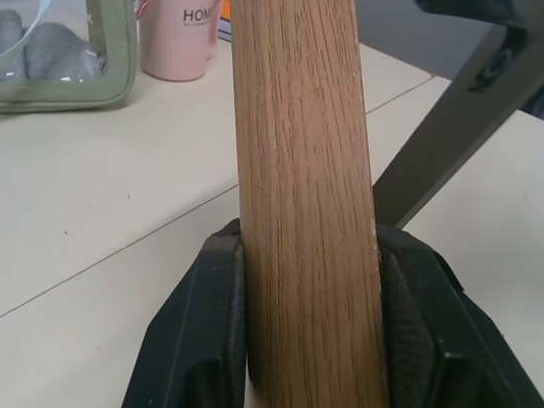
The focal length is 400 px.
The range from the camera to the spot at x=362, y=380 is 0.08 m.
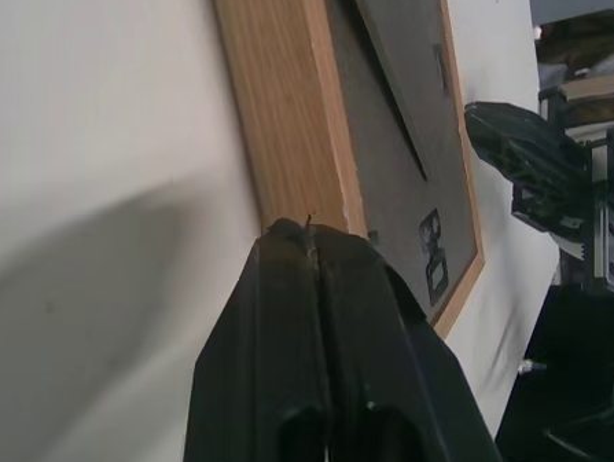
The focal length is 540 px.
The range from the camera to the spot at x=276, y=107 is 0.12 m.
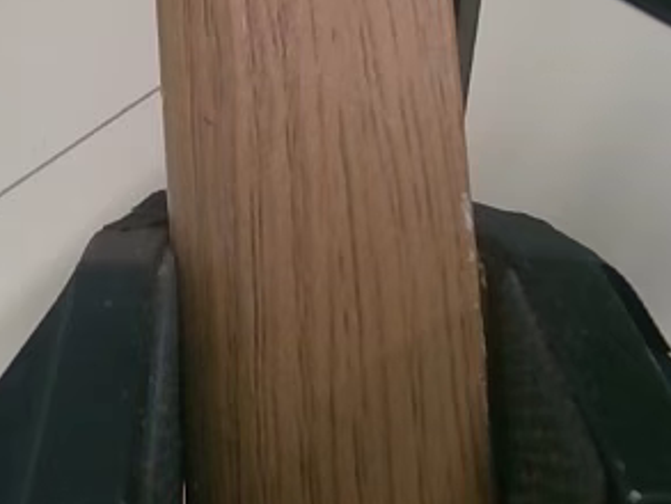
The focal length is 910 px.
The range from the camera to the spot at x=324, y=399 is 0.08 m.
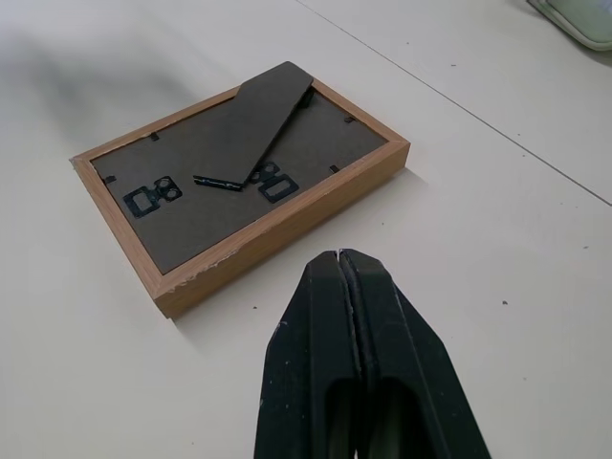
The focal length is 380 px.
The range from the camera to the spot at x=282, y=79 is 0.27 m.
